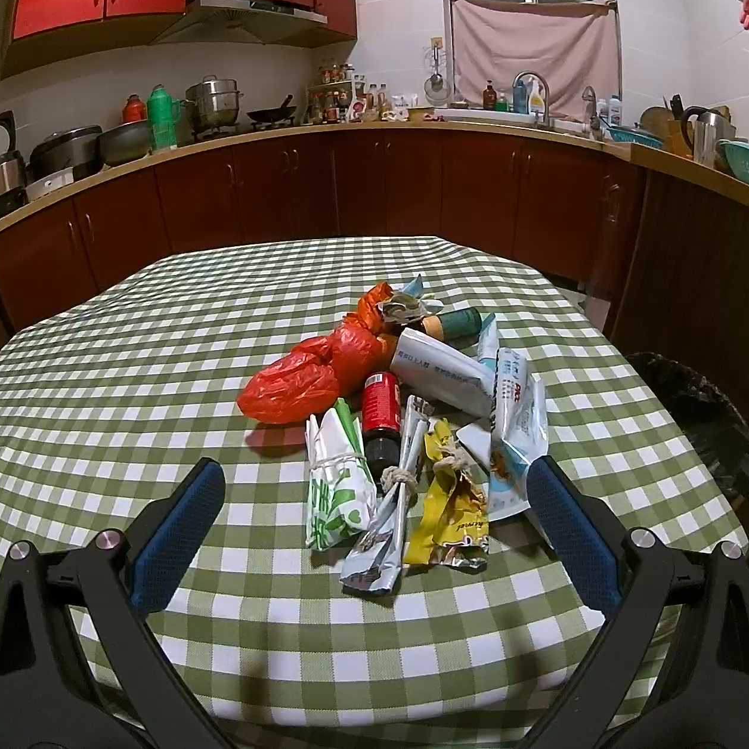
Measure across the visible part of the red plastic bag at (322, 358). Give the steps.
True size ≈ 4.4 cm
Opposite edges: (308, 339), (349, 394)
Size in the image = √((349 − 308)² + (394 − 339)²) = 69 px
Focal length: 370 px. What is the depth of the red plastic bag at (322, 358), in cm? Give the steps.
Distance = focal length × true size ÷ size in the image = 370 × 4.4 ÷ 69 = 23.6 cm
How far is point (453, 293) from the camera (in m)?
0.370
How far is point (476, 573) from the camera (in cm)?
14.7
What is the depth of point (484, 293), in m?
0.367
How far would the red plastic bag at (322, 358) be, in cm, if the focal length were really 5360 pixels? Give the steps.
Distance = focal length × true size ÷ size in the image = 5360 × 4.4 ÷ 69 = 341.8 cm
